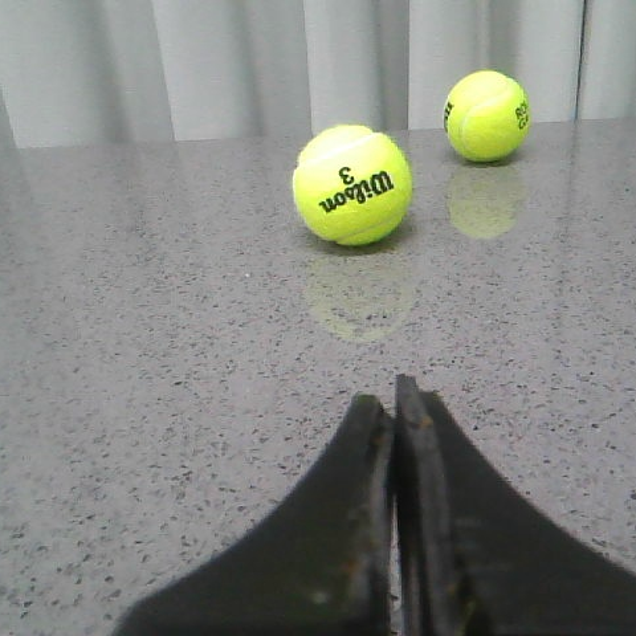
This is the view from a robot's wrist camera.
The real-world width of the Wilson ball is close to 7 cm.
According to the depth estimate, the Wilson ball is 34 cm from the camera.
